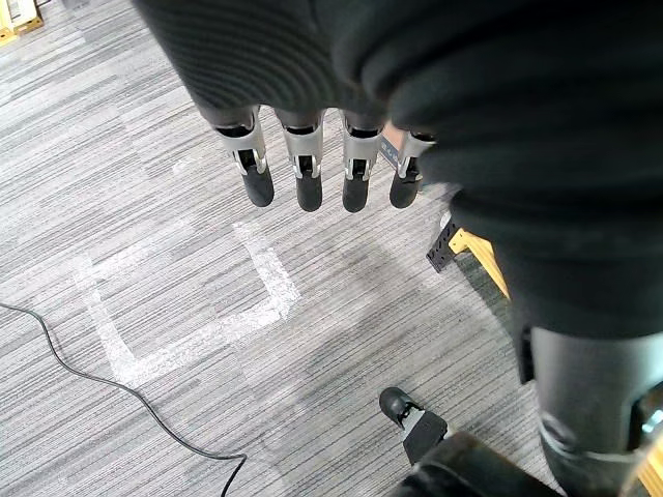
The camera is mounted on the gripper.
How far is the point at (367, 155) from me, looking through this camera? Around 17 cm
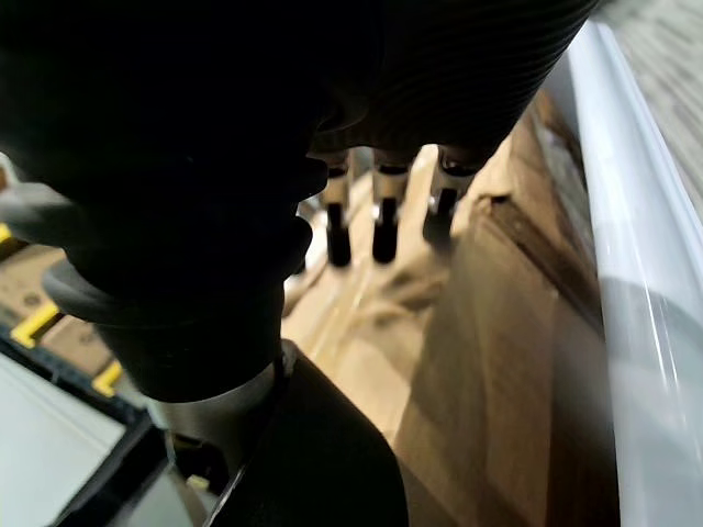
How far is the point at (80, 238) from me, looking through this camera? Around 5 cm
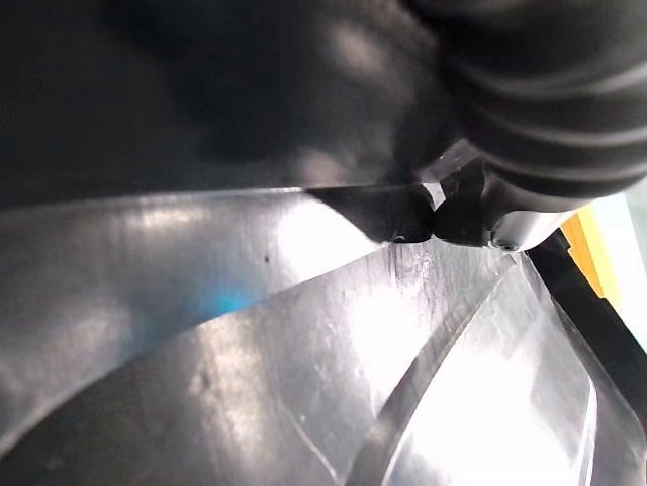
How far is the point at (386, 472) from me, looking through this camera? Around 9 cm
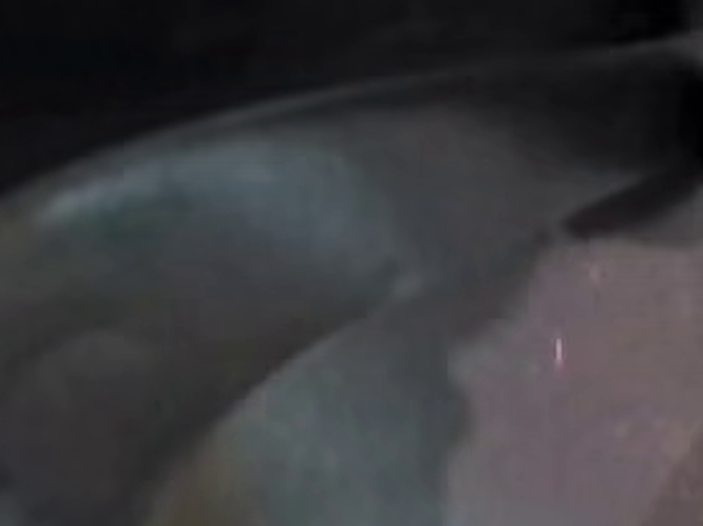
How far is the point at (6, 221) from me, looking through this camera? Around 7 cm
